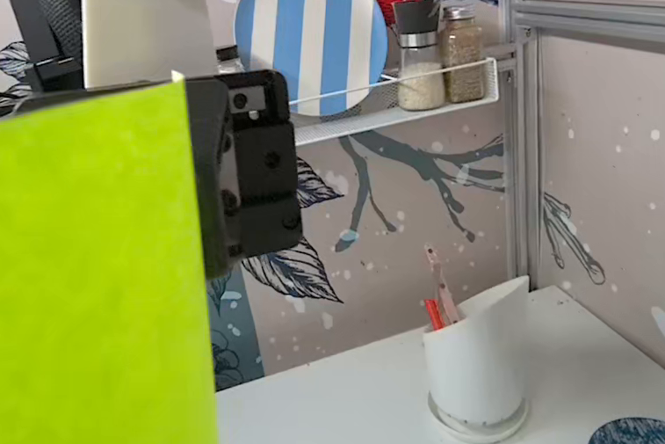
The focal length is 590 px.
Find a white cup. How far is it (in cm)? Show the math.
Location: (475, 373)
Opposite edges: (426, 360), (522, 360)
Apparent size = 522 - 426 = 96 px
Actual size ≈ 10.5 cm
Depth = focal length * actual size / apparent size = 590 * 10.5 / 96 = 64.5 cm
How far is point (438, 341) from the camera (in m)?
0.656
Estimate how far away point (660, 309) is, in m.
0.761
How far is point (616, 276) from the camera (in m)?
0.823
